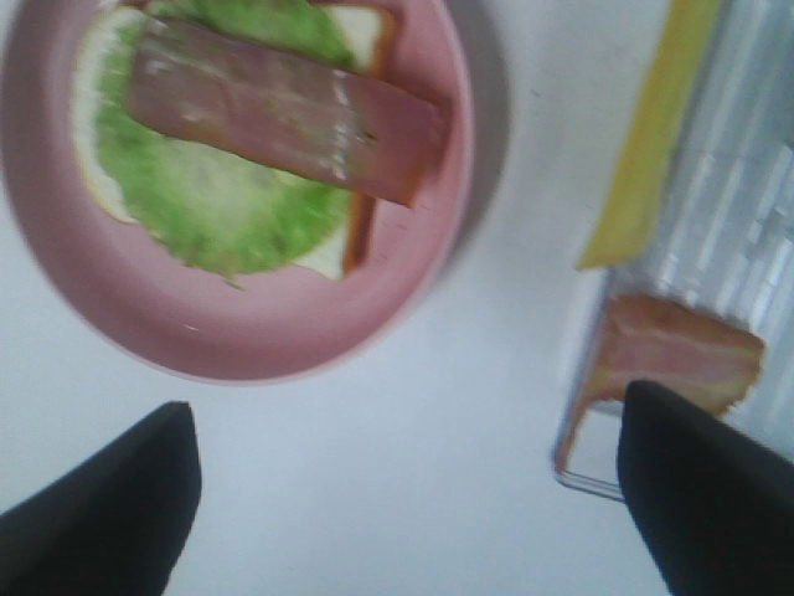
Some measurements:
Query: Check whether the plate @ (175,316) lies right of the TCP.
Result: nope
